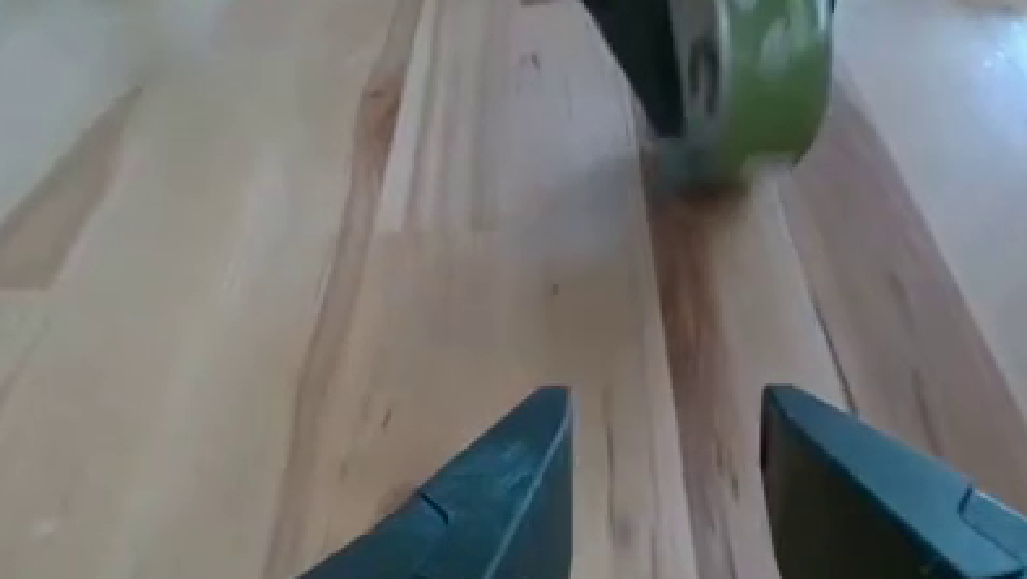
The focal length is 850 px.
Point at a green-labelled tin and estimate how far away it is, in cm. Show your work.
Pixel: (754, 27)
Edge pixels: (673, 44), (830, 44)
Size in pixels = 830 - 673 = 157 px
True size ≈ 4.3 cm
Distance from the camera = focal length × true size / size in pixels = 850 × 4.3 / 157 = 23.3 cm
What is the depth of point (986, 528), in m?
0.069
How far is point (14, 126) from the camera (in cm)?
31.0
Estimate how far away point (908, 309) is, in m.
0.244
